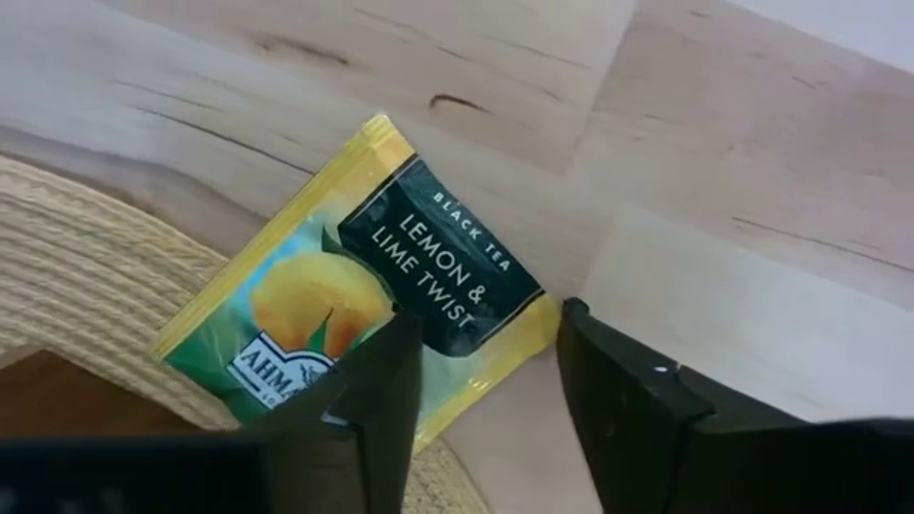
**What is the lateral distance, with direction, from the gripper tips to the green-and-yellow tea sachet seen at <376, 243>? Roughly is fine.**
Left 1 inch.

